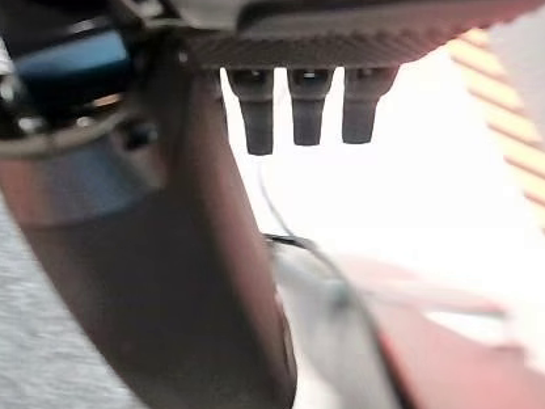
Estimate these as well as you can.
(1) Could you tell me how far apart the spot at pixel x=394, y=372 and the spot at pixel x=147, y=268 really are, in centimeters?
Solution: 14.6 centimeters
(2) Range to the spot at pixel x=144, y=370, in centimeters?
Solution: 8.0 centimeters
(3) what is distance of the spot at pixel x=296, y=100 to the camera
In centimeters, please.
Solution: 13.6 centimeters
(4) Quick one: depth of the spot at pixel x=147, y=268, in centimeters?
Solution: 6.4 centimeters
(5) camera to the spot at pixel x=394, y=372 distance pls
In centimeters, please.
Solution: 17.5 centimeters
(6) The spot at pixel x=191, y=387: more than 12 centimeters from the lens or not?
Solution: No
